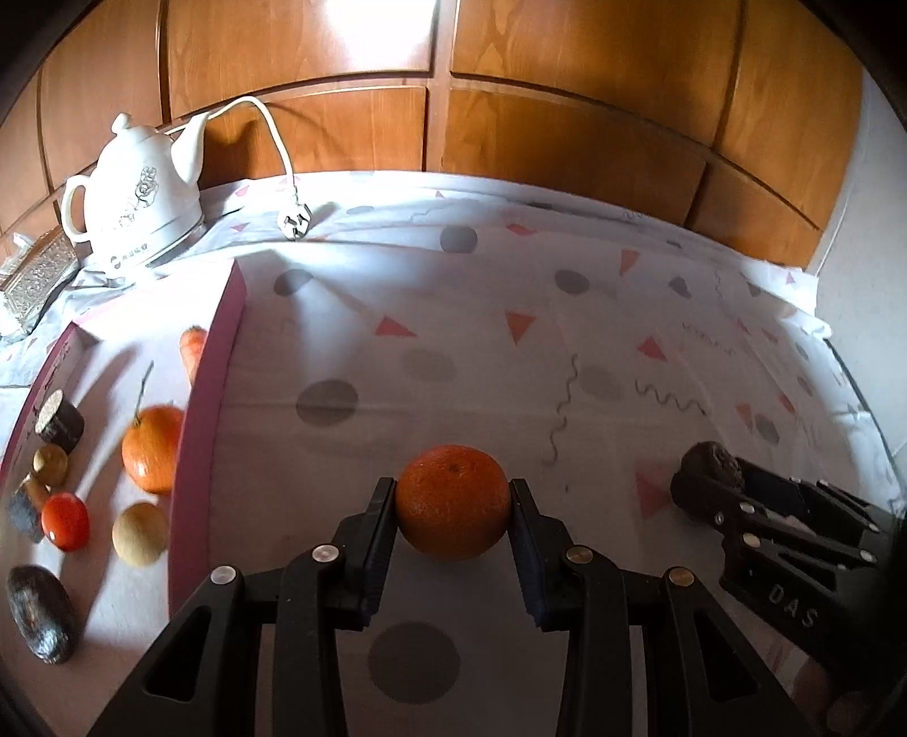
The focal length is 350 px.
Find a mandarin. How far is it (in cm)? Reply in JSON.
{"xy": [452, 502], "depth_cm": 9.7}
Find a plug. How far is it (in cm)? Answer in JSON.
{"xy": [295, 221], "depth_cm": 27.6}
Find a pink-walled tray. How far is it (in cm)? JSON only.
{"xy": [195, 453], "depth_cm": 11.3}
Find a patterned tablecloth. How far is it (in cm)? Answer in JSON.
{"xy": [482, 352], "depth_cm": 19.8}
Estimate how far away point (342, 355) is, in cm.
18.2
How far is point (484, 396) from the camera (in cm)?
17.6
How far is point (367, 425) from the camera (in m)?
0.155
